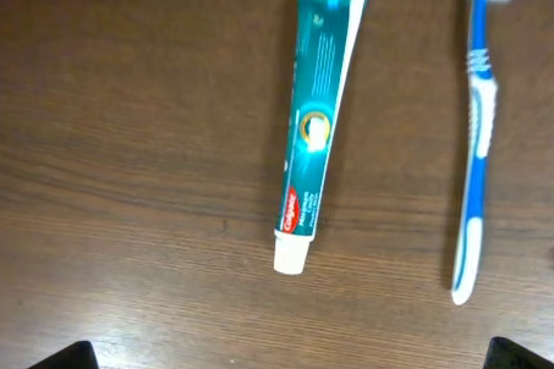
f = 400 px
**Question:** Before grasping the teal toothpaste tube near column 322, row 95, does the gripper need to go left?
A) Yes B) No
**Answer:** B

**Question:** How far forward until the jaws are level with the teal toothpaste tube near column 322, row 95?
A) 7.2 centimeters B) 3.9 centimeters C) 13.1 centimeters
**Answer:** C

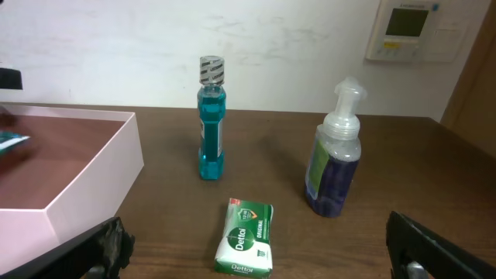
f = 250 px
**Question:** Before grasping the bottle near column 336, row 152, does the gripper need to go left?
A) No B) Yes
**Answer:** A

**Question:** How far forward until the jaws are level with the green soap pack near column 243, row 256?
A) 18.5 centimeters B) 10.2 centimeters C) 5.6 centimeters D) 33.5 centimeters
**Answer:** B

